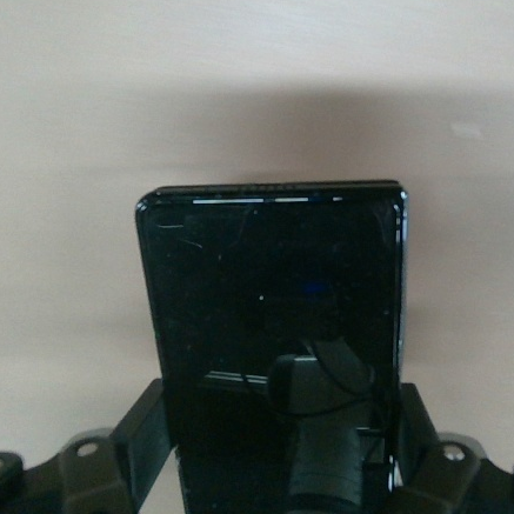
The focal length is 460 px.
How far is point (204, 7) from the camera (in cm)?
16.0
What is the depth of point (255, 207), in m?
0.117
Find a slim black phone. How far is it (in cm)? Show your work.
Pixel: (274, 281)
Edges: (158, 349), (400, 346)
Span in pixels = sqrt((400 - 158)**2 + (349 - 346)**2) = 242 px
Physical span ~ 6.9 cm
Distance = focal length * physical span / span in pixels = 460 * 6.9 / 242 = 13.1 cm
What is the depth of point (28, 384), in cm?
21.6
